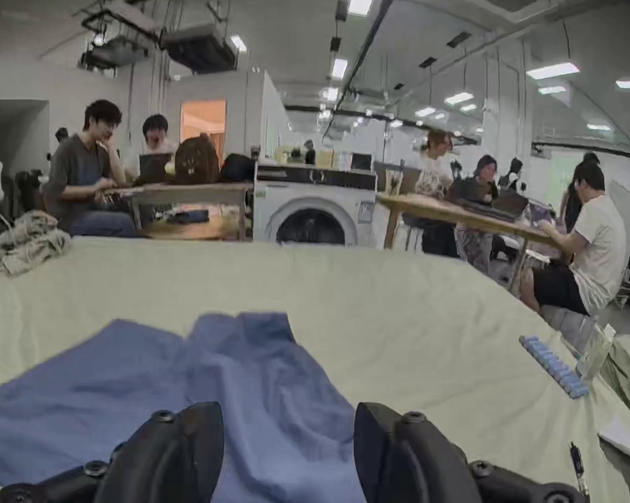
sensor-to-point (308, 101) distance = 7.08 m
distance from camera to point (433, 105) = 6.90 m
viewer distance to point (251, 301) = 0.51 m
